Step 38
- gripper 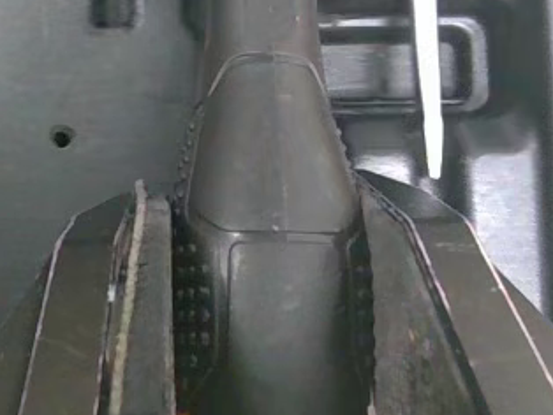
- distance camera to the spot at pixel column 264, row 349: 7.7 cm
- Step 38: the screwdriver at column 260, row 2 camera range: 8.5 cm
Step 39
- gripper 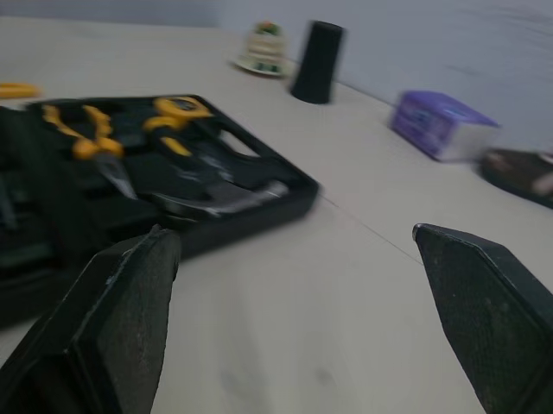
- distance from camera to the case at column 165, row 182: 25.8 cm
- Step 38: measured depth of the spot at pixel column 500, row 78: 11.6 cm
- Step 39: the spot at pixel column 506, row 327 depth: 6.3 cm
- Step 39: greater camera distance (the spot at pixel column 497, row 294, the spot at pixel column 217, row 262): the spot at pixel column 217, row 262
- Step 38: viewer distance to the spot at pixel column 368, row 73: 11.5 cm
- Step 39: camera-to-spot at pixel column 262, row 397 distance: 15.8 cm
